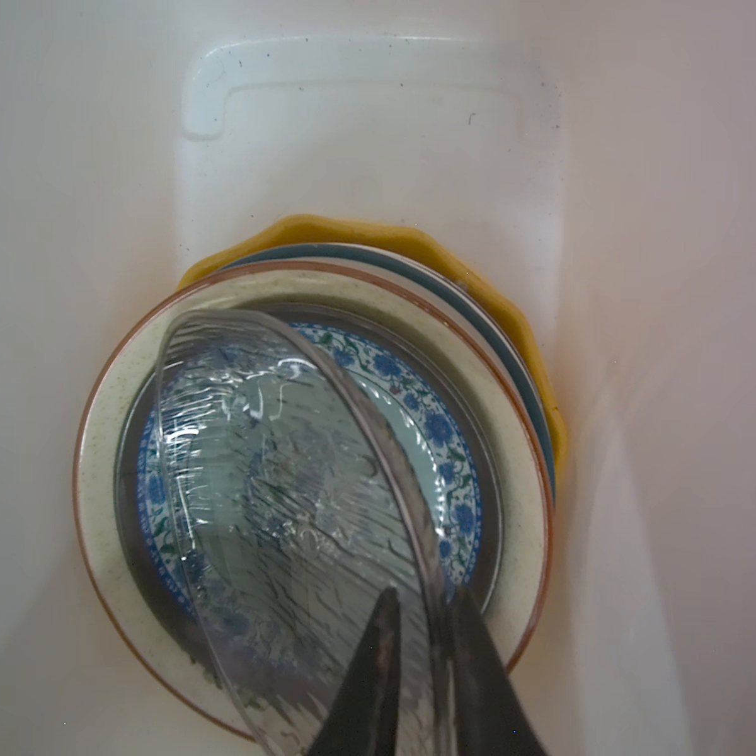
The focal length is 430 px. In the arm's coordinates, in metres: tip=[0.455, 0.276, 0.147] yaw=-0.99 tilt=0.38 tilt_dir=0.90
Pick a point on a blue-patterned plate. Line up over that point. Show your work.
Blue-patterned plate: at (436, 420)
Where the gripper would land: (440, 488)
Gap right in the image ≈ -0.001 m
Gap up in the image ≈ 0.026 m
Image right, in the arm's axes = (cos(yaw), sin(yaw)) = (cos(-0.99), sin(-0.99)) = (0.549, -0.836)
Image up, in the arm's axes = (-sin(yaw), cos(yaw)) = (0.836, 0.549)
Move = gap right · image right + gap up · image up = -0.001 · (0.549, -0.836) + 0.026 · (0.836, 0.549) = (0.021, 0.015) m
New position = tip + move = (0.455, 0.276) + (0.021, 0.015) = (0.476, 0.291) m
Length of the move = √(0.021² + 0.015²) = 0.026 m
Lined up already (within 0.02 m)? 0.026 ≥ 0.02, so no
